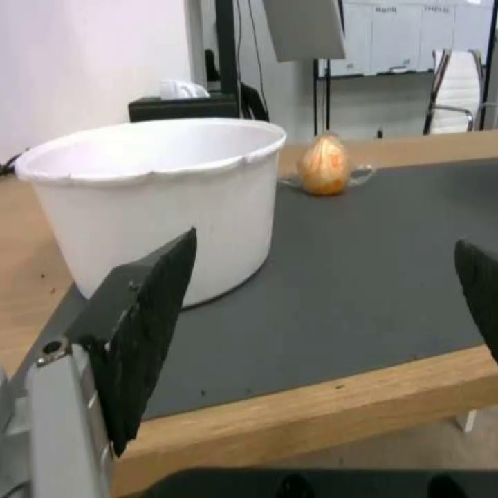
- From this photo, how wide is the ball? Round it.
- 3 in
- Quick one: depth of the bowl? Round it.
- 9 in
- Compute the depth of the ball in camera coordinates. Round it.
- 19 in
